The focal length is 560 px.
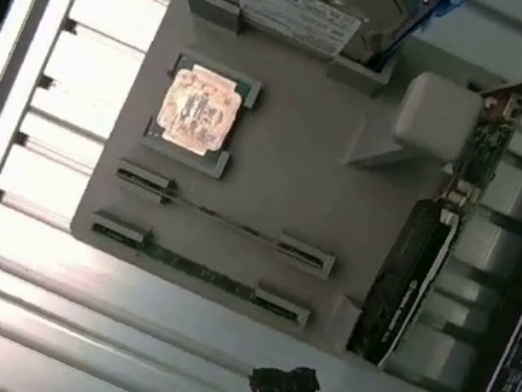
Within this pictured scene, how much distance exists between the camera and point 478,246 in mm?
368

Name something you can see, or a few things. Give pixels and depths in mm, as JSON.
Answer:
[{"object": "square silver processor chip", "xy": [197, 105], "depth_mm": 341}, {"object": "upright expansion card", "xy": [408, 272], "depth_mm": 290}]

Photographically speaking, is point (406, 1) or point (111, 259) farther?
point (111, 259)

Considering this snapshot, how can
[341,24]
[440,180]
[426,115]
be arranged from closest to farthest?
[426,115]
[341,24]
[440,180]

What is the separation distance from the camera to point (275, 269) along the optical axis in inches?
14.04

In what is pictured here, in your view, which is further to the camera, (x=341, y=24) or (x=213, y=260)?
(x=213, y=260)

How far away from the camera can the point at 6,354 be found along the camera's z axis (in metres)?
0.356

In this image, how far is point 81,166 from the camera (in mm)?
361

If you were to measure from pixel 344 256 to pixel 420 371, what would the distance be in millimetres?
94

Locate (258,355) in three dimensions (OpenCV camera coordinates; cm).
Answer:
(-0.1, 10.4, 36.1)

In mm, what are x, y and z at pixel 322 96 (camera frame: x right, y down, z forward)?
(39, -63, 357)

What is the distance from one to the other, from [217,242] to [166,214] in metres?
0.037

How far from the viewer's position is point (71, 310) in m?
0.358

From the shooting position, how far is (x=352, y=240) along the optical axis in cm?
35.8

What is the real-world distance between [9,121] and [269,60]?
0.564ft

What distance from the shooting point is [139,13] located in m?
0.358

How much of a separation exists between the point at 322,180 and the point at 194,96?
9.6 cm

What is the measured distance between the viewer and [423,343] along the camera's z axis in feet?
1.206
